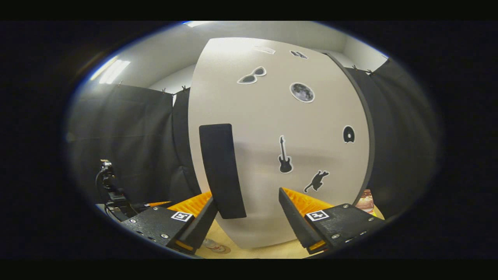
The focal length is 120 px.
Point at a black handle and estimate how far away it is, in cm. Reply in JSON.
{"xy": [221, 170], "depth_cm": 10.8}
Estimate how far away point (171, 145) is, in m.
0.571
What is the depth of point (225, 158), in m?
0.108
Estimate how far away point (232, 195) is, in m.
0.111
